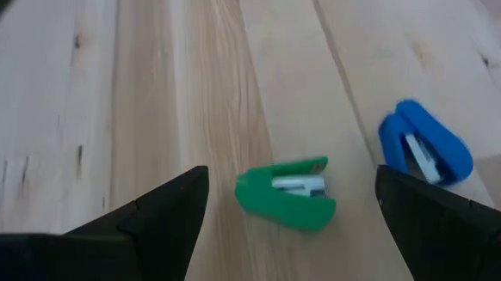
If the blue stapler at pixel (424, 143) had been mistakenly moved to exactly where the green stapler at pixel (286, 193) is, which way would it need to go back in the image, left or right?
A. right B. left
=> A. right
Which way would a fan aimed from the green stapler at pixel (286, 193) at the blue stapler at pixel (424, 143) push the air, right or left as seen by the camera?
A. right B. left
=> A. right
To crop the blue stapler at pixel (424, 143) out of the photo while keeping the green stapler at pixel (286, 193), which edge should you trim from: top or bottom?
A. bottom B. top
=> B. top
